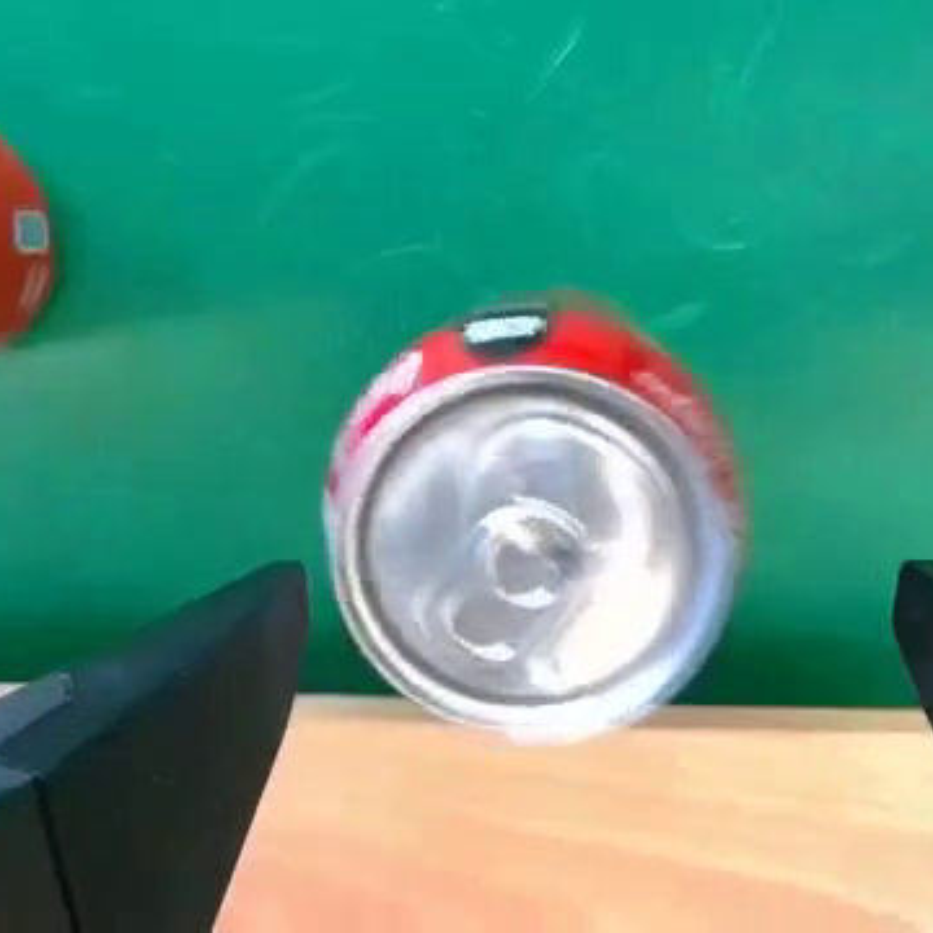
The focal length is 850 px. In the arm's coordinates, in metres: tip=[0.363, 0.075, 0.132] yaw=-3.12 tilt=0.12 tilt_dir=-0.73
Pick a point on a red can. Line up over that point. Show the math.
Red can: at (529, 561)
Spot straight below the gripper: (625, 579)
Gap right in the picture: about -0.013 m
Gap up in the picture: about 0.002 m
Picture right, in the arm's axes = (cos(yaw), sin(yaw)) = (cos(-3.12), sin(-3.12)) = (-1.000, -0.022)
Picture up, in the arm's axes = (-sin(yaw), cos(yaw)) = (0.022, -1.000)
Move = gap right * picture right + gap up * picture up = -0.013 * (-1.000, -0.022) + 0.002 * (0.022, -1.000) = (0.013, -0.002) m
Target = tip + move = (0.363, 0.075) + (0.013, -0.002) = (0.376, 0.073) m
Distance to move = sqrt(0.013^2 + (-0.002)^2) = 0.013 m
Lined up to begin with (within 0.02 m)? 0.013 < 0.02, so yes
